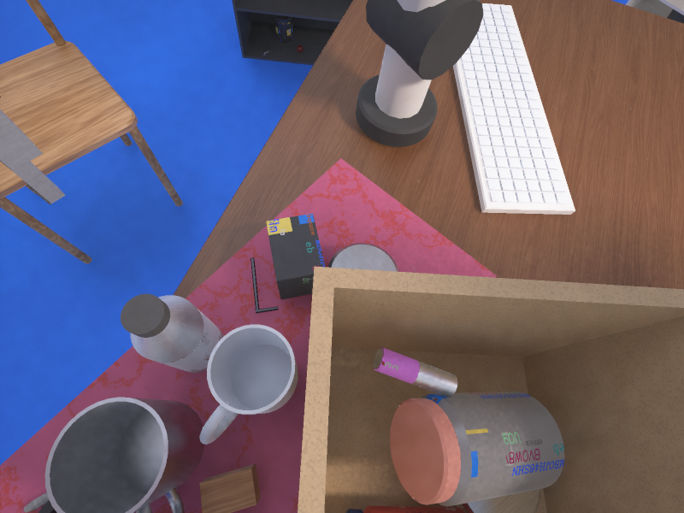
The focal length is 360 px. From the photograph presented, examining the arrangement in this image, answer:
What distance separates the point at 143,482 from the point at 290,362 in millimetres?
173

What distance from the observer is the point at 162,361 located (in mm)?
299

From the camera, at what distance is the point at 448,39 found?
39.3 centimetres

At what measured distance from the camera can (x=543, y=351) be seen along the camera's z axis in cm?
38.8

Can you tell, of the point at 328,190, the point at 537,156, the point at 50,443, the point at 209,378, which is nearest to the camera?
the point at 209,378

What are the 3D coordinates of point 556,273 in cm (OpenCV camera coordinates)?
(28.1, 2.2, 47.6)

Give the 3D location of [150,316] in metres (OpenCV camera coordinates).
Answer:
(-0.139, 0.044, 0.264)

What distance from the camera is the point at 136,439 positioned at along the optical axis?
0.36 m

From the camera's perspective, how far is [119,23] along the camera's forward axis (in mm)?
1813

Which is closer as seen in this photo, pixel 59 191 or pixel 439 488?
pixel 439 488

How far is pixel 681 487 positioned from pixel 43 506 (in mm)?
497

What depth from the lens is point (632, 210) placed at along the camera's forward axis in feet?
1.73

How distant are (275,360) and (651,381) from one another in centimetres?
32.7

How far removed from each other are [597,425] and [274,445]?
0.30m

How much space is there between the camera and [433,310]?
25.1 cm

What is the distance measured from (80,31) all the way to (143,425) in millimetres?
2176

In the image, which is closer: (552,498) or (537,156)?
(552,498)

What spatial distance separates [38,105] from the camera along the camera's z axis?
1023 millimetres

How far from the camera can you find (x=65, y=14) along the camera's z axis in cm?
180.4

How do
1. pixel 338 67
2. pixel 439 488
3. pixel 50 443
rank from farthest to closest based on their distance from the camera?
pixel 338 67
pixel 50 443
pixel 439 488

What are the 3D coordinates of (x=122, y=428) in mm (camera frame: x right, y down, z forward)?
(-214, 168, 355)

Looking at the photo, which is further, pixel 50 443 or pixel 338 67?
pixel 338 67

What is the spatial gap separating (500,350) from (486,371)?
0.04 meters
